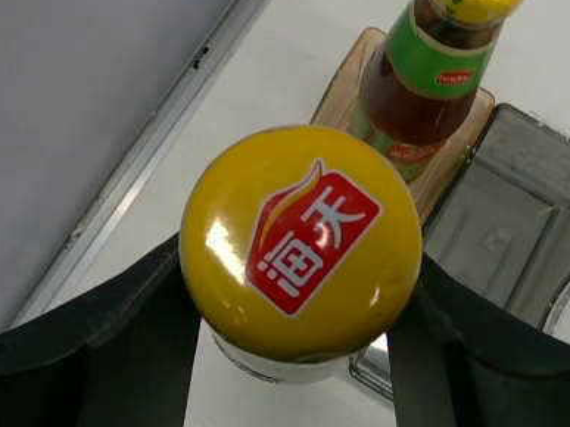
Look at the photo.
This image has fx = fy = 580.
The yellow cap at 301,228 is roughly 4 cm across.
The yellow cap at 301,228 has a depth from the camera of 9 cm.
